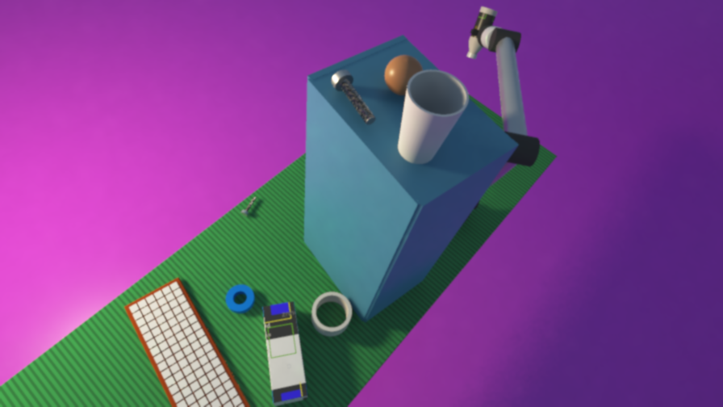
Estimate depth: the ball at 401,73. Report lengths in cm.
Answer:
61.0 cm.
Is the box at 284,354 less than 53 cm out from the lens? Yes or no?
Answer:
No.
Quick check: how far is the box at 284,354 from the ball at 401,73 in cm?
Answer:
64.2 cm.
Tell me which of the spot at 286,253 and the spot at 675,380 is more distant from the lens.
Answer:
The spot at 675,380.
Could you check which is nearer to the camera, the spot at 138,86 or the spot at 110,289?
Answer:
The spot at 110,289.
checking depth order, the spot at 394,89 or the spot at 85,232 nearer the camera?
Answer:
The spot at 394,89.
